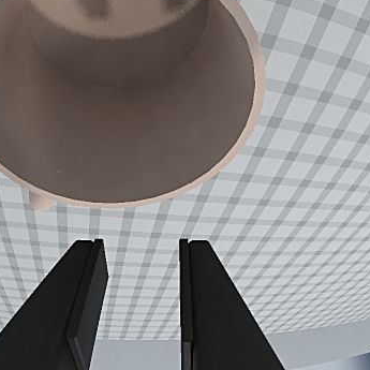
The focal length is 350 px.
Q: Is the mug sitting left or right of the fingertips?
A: Pretty sure it's left.
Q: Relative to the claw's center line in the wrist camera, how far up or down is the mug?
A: That's 32mm up, gripper frame.
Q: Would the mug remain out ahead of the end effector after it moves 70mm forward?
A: yep
